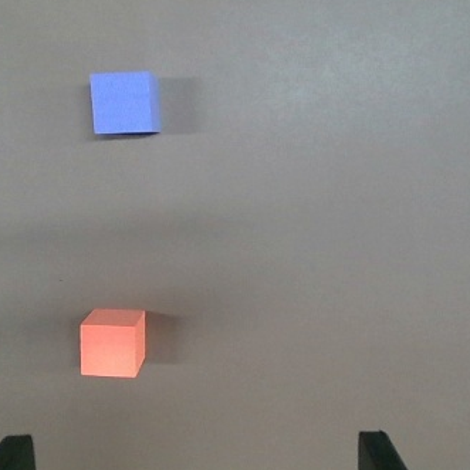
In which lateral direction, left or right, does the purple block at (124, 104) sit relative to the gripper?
left
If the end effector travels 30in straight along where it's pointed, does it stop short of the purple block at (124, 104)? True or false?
false
